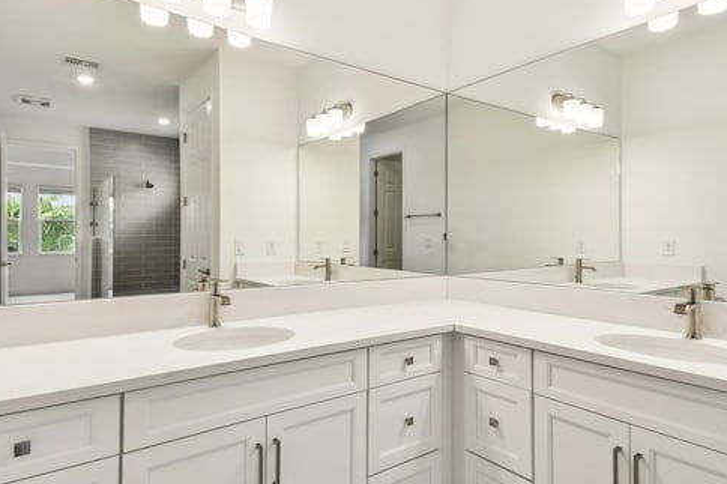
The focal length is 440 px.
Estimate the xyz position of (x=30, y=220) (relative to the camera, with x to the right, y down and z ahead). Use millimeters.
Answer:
(-1094, -73, 1409)

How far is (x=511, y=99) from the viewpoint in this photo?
2.25 m

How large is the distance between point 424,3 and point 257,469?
2.41 m

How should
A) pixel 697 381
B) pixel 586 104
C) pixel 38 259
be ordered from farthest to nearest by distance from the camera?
pixel 586 104 > pixel 38 259 > pixel 697 381

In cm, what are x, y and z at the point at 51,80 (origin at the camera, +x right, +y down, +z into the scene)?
(-104, -54, 142)

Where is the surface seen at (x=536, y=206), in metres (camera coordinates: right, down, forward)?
(0.87, -0.18, 2.19)

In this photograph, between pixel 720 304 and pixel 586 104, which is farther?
pixel 586 104

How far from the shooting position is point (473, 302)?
2344 millimetres

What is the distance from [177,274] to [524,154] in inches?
68.6

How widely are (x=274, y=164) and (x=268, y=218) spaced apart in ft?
0.81

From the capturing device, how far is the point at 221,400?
1.20 m

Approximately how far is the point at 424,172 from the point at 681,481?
175 cm

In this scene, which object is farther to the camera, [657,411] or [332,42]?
[332,42]

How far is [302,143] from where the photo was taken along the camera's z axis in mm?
2029

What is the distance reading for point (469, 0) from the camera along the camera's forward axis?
2410mm

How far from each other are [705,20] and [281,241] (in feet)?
5.92

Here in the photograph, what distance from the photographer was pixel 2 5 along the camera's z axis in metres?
1.32

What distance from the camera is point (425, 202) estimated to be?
2.52 metres

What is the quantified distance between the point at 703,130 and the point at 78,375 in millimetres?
2095

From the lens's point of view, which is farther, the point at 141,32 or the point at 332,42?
the point at 332,42

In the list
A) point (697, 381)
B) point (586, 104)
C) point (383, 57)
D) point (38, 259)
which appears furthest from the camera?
point (383, 57)

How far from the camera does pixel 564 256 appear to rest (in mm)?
2040

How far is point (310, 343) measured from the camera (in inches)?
54.9
